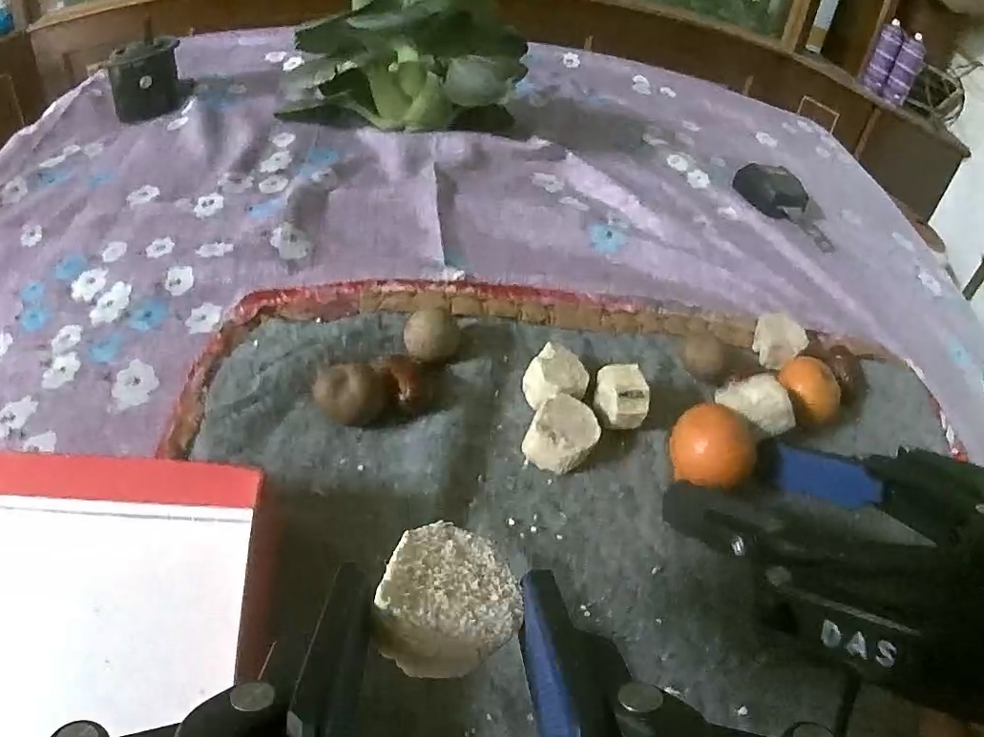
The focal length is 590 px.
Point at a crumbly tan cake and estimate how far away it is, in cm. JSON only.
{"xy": [446, 607], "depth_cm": 10.8}
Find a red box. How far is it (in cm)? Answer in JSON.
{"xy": [19, 476], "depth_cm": 17.1}
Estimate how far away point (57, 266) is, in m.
0.27
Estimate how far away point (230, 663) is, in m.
0.16
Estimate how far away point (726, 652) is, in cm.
17.7
